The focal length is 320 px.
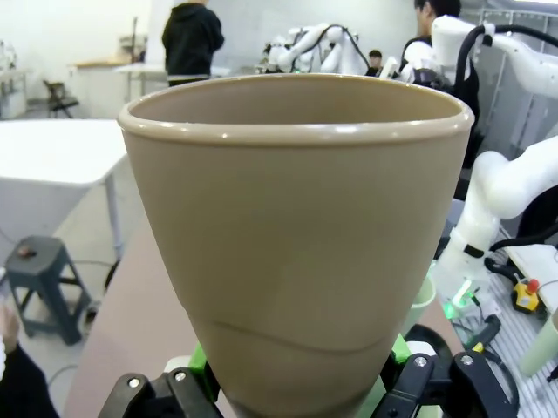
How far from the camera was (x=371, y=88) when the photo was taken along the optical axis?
0.326ft

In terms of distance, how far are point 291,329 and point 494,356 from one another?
2.632ft

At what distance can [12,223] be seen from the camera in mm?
1732

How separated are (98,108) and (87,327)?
309.0 centimetres

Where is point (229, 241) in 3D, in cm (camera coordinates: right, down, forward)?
(-0.8, 0.5, 5.5)

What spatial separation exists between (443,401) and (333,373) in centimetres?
4.4

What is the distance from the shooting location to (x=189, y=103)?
0.095 metres

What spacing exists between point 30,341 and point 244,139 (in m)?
1.682

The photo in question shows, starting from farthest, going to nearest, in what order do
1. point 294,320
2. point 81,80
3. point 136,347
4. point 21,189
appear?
point 81,80, point 21,189, point 136,347, point 294,320

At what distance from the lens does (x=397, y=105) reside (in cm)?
9.4

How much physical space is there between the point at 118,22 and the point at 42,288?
13.181 ft

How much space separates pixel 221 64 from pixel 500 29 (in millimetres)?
4568

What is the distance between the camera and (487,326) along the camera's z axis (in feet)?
2.034

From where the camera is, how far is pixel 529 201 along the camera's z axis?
534mm

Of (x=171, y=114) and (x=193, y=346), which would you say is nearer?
(x=171, y=114)

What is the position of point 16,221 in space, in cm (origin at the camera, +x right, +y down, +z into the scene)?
(-191.4, 4.9, 176.3)

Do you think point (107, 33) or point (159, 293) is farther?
point (107, 33)

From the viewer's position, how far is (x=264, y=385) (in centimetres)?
8.2

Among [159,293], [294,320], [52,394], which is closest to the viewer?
[294,320]

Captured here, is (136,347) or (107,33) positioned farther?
(107,33)

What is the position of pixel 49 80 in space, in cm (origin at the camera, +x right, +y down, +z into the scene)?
(-361.4, -212.8, 377.5)

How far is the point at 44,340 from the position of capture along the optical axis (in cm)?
112.5

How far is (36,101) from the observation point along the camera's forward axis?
3.952 metres
